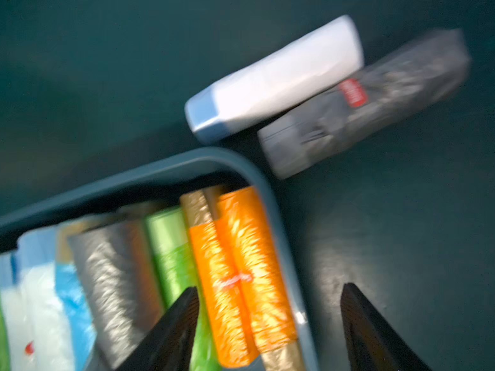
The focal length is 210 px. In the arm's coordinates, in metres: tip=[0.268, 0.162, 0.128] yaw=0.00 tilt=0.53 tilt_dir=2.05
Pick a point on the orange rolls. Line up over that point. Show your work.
Orange rolls: at (243, 274)
Going straight down, the gripper lands at: (287, 262)
Gap right in the image ≈ -0.041 m
Gap up in the image ≈ -0.022 m
Image right, in the arm's axes = (cos(yaw), sin(yaw)) = (cos(0.00), sin(0.00)) = (1.000, 0.000)
Image up, in the arm's axes = (-sin(yaw), cos(yaw)) = (0.000, 1.000)
Move = gap right * image right + gap up * image up = -0.041 * (1.000, 0.000) + (-0.022) * (0.000, 1.000) = (-0.041, -0.022) m
New position = tip + move = (0.268, 0.162) + (-0.041, -0.022) = (0.227, 0.140) m
Distance to move = sqrt((-0.041)^2 + (-0.022)^2) = 0.047 m
Lined up already (within 0.02 m)? 0.047 >= 0.02, so no
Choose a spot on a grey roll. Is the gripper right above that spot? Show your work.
Grey roll: at (364, 102)
Going straight down, the gripper lands at: (287, 262)
Gap right in the image ≈ 0.052 m
Gap up in the image ≈ 0.107 m
Image right, in the arm's axes = (cos(yaw), sin(yaw)) = (cos(0.00), sin(0.00)) = (1.000, 0.000)
Image up, in the arm's axes = (-sin(yaw), cos(yaw)) = (0.000, 1.000)
Move = gap right * image right + gap up * image up = 0.052 * (1.000, 0.000) + 0.107 * (0.000, 1.000) = (0.052, 0.107) m
New position = tip + move = (0.268, 0.162) + (0.052, 0.107) = (0.320, 0.269) m
Distance to move = sqrt(0.052^2 + 0.107^2) = 0.119 m
Lined up (within 0.02 m)? 0.119 >= 0.02, so no
